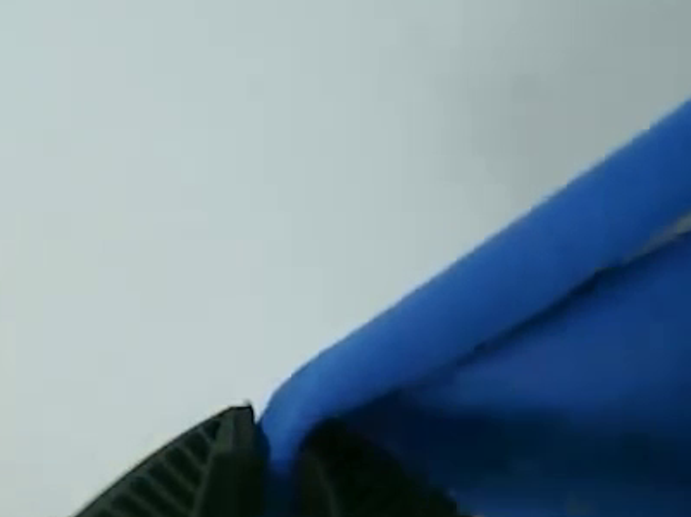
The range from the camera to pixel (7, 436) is 0.47 meters.
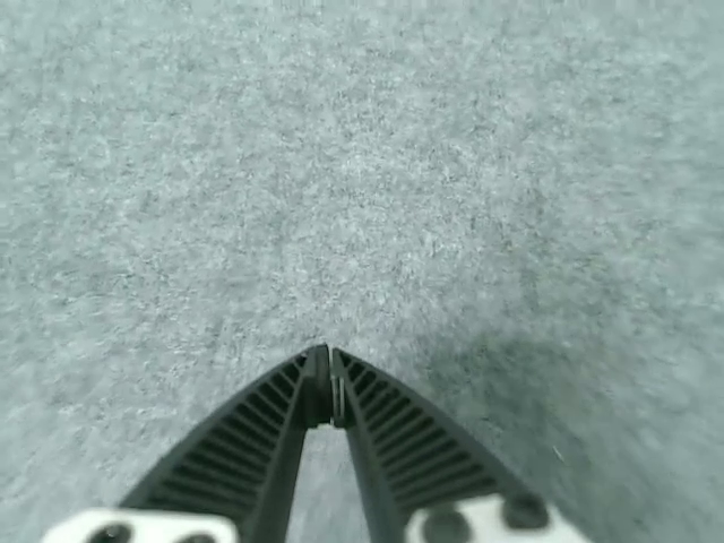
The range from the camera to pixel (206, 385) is 0.23 meters.
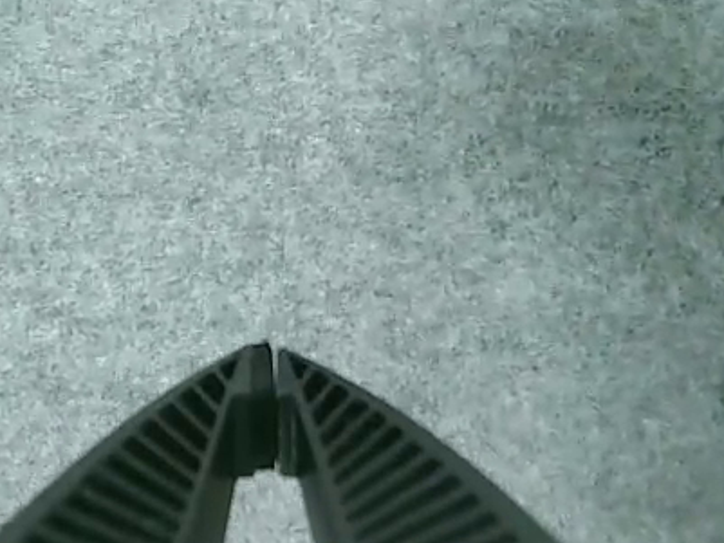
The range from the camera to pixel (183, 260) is 0.28 meters.
